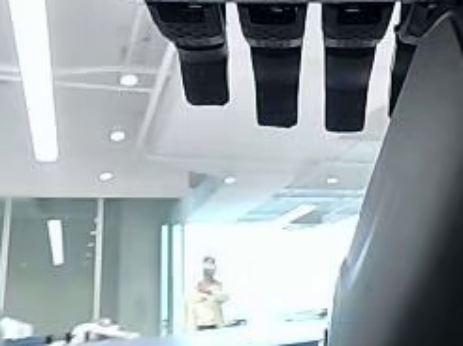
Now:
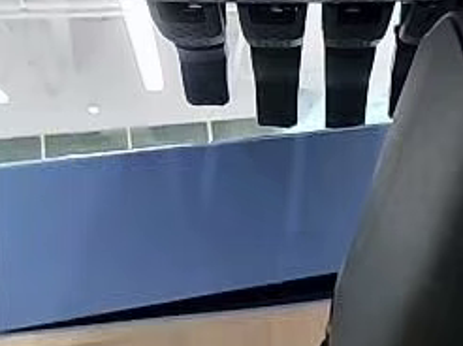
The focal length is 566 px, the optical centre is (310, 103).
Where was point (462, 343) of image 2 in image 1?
on the gripper
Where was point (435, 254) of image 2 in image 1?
on the gripper
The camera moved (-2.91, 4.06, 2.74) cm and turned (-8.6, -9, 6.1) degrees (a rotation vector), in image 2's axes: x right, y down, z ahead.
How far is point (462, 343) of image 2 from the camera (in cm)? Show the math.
Same point in image 1: it moves with the camera, so can't triangulate
Estimated depth ≈ 6.7 cm
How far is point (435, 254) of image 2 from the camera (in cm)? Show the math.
Same point in image 1: it moves with the camera, so can't triangulate
Estimated depth ≈ 6.6 cm
